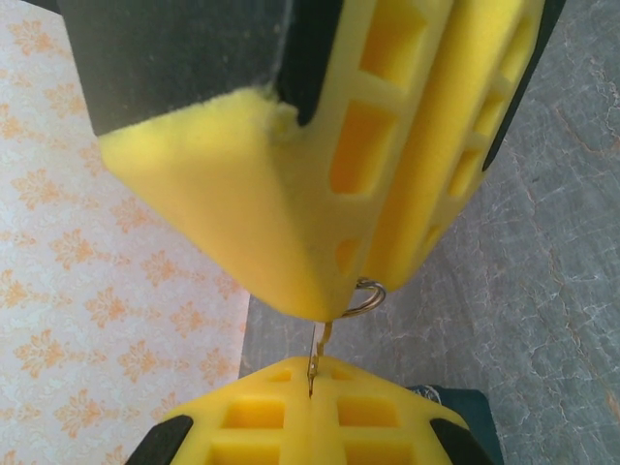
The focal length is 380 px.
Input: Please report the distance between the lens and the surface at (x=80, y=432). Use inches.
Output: It's roughly 20 in from the lens.
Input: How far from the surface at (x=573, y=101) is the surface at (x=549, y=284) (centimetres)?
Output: Around 16 cm, point to point.
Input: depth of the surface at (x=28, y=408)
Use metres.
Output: Looks like 0.48 m.
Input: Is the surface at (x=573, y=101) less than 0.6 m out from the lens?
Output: Yes
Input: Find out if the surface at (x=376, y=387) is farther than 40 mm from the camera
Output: Yes
